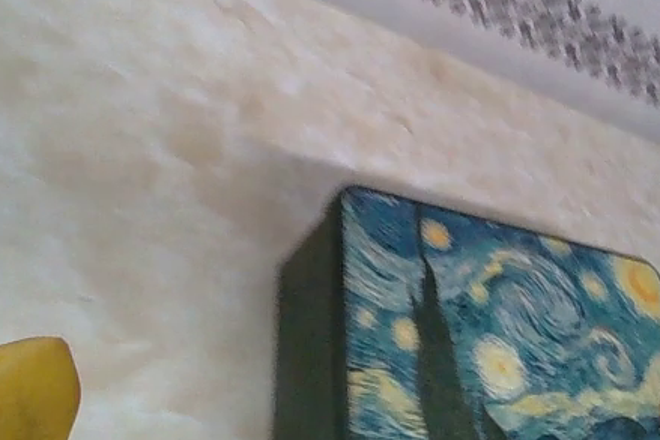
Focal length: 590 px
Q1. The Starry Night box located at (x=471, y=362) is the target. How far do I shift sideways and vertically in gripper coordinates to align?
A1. right 4.9 centimeters, then down 14.1 centimeters

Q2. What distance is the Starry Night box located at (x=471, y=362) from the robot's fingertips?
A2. 20.5 centimeters

